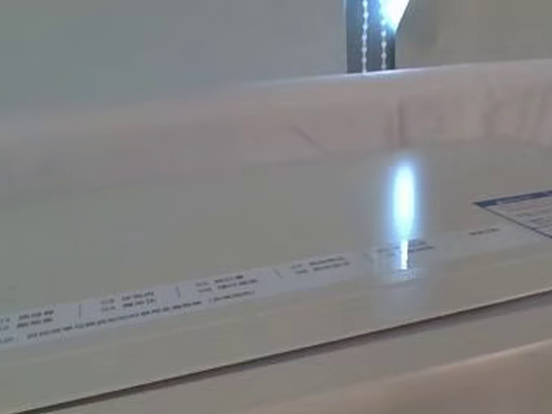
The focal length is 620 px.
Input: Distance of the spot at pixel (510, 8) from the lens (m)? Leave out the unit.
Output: 0.800
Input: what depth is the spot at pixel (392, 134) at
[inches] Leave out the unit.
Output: 20.6
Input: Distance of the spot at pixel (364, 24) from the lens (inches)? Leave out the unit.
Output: 29.2
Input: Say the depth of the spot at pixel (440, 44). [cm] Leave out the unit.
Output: 78.0
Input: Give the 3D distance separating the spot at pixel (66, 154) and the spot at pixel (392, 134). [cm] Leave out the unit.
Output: 25.7
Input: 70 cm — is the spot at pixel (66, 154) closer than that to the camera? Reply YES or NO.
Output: YES
